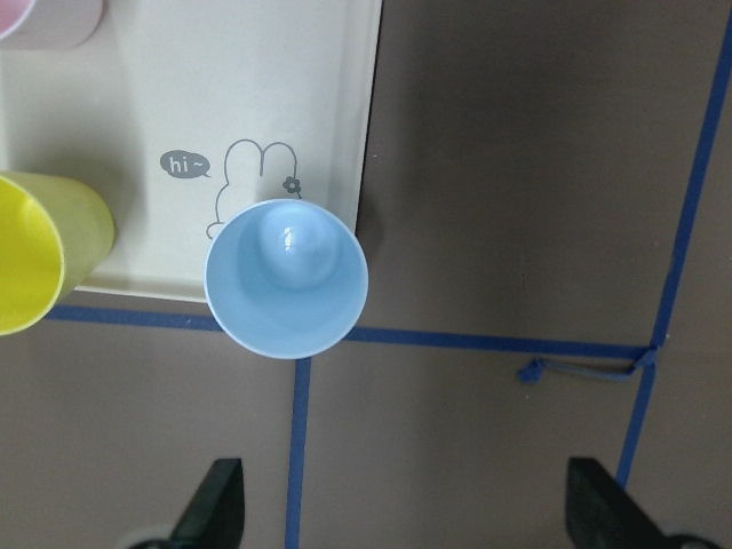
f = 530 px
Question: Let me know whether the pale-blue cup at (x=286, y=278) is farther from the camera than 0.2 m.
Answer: yes

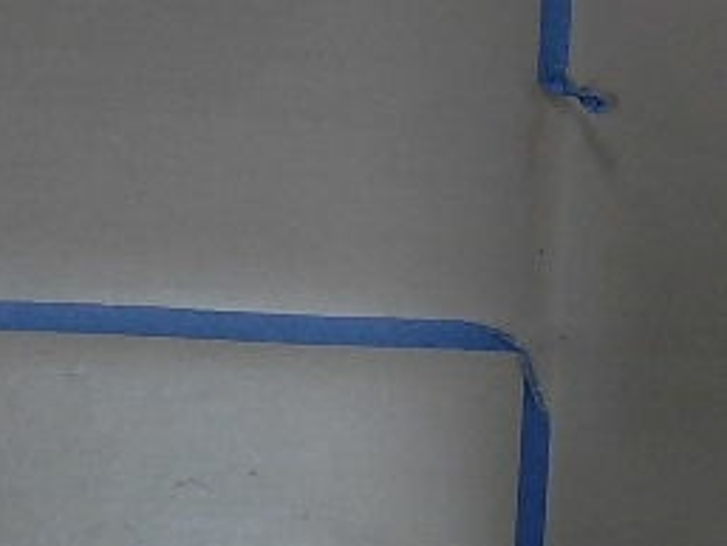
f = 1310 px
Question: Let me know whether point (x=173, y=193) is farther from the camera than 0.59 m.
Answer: no

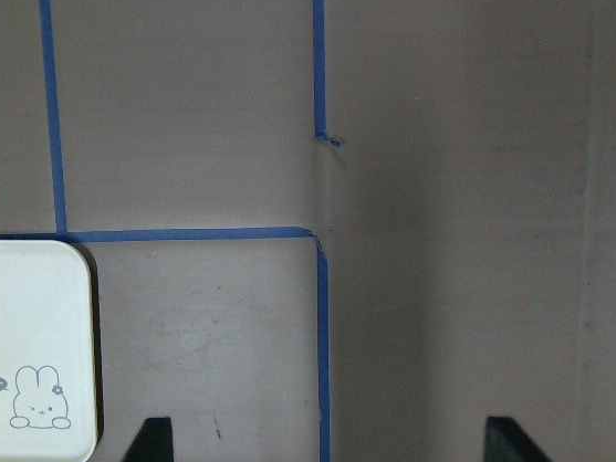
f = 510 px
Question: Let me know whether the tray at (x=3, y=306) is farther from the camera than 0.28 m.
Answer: yes

